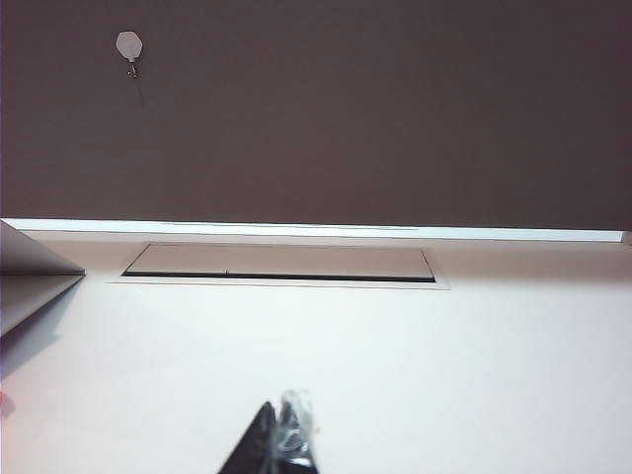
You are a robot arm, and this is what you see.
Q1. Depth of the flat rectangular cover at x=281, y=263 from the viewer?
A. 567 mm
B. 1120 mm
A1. A

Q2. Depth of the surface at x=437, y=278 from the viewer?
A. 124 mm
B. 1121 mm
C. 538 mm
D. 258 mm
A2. C

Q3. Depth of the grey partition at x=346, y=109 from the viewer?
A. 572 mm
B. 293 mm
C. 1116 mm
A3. A

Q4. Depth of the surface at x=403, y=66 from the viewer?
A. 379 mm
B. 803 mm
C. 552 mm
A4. C

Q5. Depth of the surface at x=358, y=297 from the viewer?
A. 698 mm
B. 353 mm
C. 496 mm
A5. C

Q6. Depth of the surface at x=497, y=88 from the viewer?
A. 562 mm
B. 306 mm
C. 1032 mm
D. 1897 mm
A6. A

